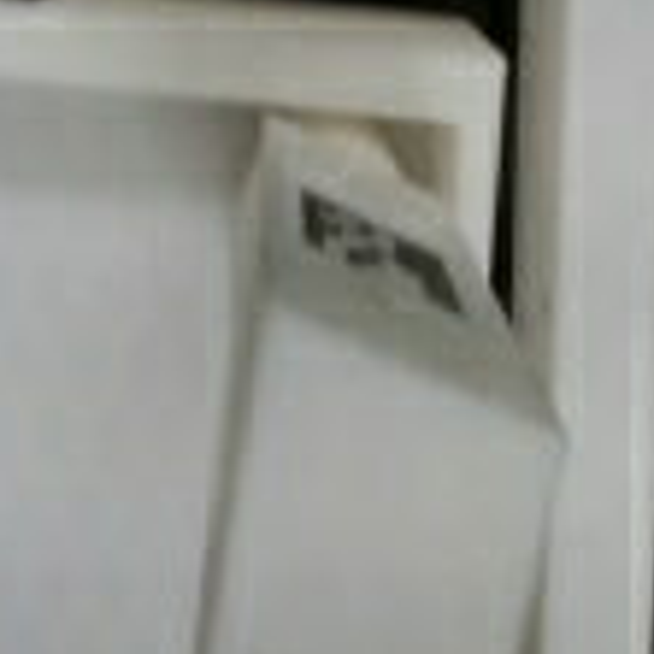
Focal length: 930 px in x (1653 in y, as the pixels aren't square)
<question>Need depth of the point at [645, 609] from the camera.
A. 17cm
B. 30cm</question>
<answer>A</answer>
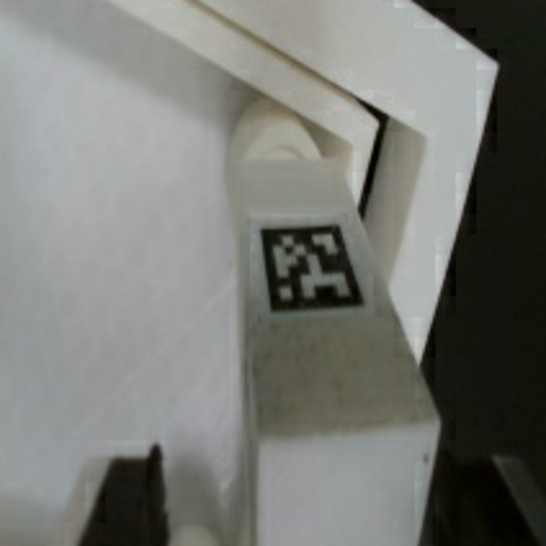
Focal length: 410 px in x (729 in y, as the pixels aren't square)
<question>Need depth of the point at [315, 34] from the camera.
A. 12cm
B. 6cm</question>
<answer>A</answer>
